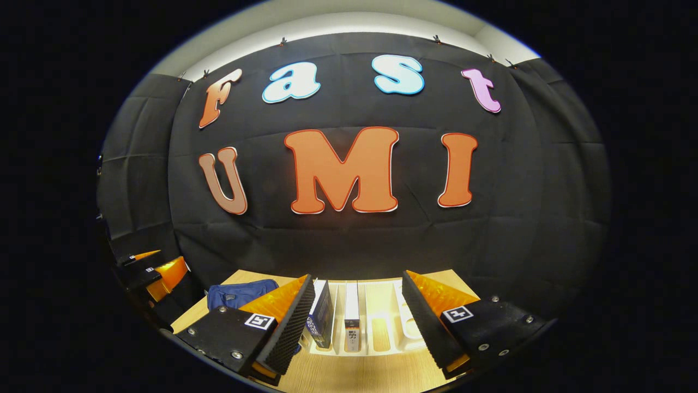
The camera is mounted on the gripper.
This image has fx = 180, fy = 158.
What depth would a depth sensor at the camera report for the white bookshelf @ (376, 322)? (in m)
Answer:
Roughly 0.438 m.
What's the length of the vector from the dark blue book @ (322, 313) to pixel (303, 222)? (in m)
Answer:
Roughly 0.368 m.
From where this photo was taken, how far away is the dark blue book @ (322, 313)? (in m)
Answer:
Roughly 0.324 m.
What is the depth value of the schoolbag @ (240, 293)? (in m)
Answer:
Roughly 0.452 m.
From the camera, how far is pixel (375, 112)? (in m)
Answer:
Roughly 0.486 m.
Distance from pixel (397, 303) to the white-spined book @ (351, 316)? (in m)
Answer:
Roughly 0.169 m.
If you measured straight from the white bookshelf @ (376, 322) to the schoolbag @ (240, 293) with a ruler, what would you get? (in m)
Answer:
Roughly 0.486 m.
